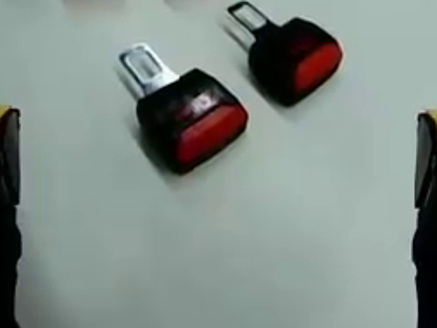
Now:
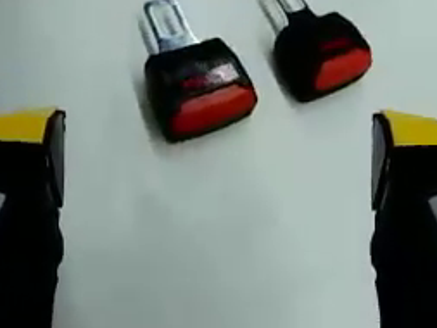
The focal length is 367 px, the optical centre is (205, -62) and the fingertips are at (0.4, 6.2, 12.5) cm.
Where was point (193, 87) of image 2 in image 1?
[185, 118]
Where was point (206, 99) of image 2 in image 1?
[200, 125]
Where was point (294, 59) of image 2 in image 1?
[270, 70]
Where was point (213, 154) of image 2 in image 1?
[220, 174]
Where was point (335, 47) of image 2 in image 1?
[305, 49]
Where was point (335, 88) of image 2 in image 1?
[316, 86]
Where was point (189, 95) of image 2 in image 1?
[183, 126]
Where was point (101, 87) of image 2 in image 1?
[101, 141]
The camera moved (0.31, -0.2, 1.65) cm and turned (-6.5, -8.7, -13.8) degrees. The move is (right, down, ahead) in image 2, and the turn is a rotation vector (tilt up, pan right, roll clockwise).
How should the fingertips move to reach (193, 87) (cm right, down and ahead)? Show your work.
Same point in image 1: (185, 118)
Lens distortion: too large to triangulate
Depth by eye ≈ 17.2 cm
Right of the camera ≈ -0.6 cm
Down from the camera ≈ 7.4 cm
Offset = (right, down, depth) − fingertips = (-0.6, 7.4, 17.2) − (0.4, 6.2, 12.5) = (-1.0, 1.2, 4.7) cm
Between the fingers? no
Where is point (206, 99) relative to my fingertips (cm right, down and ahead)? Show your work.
Same point in image 1: (200, 125)
Lens distortion: too large to triangulate
Depth by eye ≈ 17.0 cm
Right of the camera ≈ 0.1 cm
Down from the camera ≈ 8.0 cm
Offset = (right, down, depth) − fingertips = (0.1, 8.0, 17.0) − (0.4, 6.2, 12.5) = (-0.3, 1.8, 4.5) cm
Between the fingers? no
